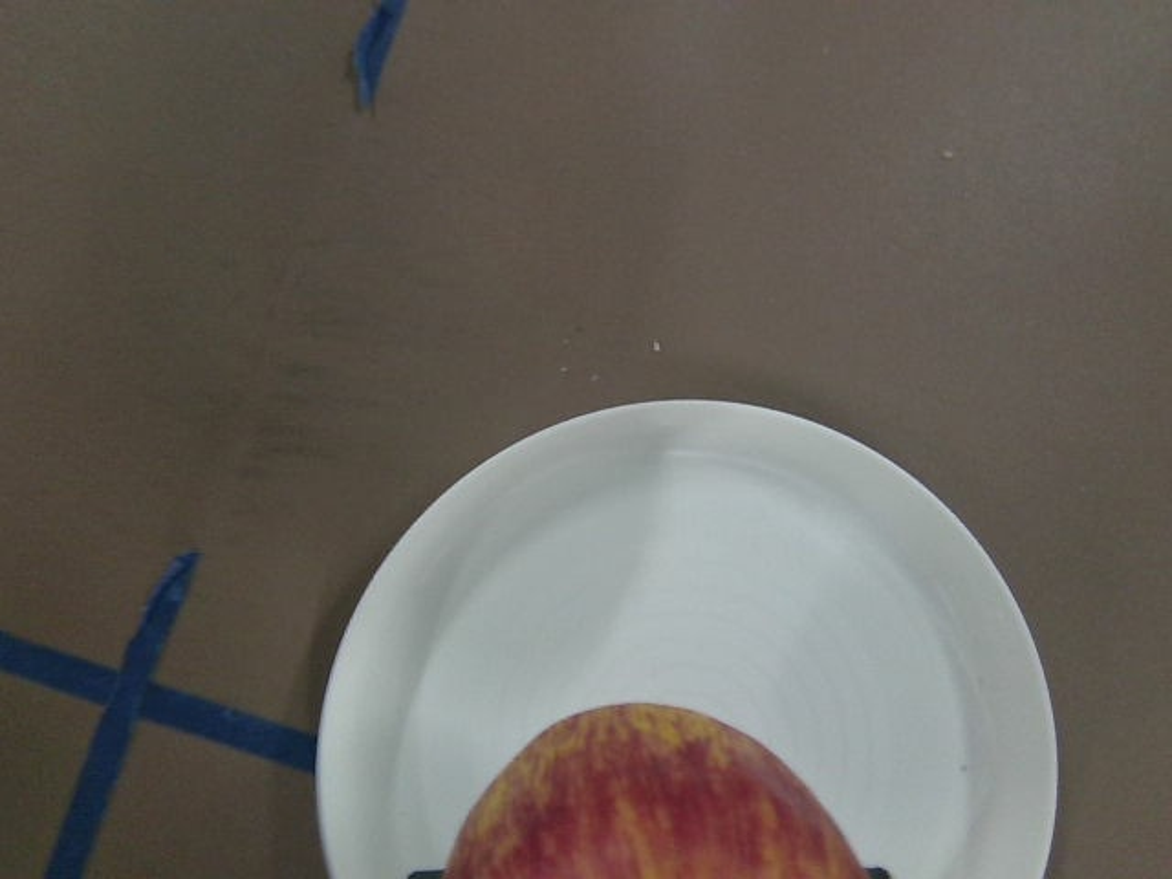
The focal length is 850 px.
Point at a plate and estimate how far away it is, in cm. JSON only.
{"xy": [733, 552], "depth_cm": 23.6}
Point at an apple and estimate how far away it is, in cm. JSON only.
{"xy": [651, 797], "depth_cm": 14.5}
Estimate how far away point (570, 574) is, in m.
0.233
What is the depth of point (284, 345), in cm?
23.7
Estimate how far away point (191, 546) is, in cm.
23.1
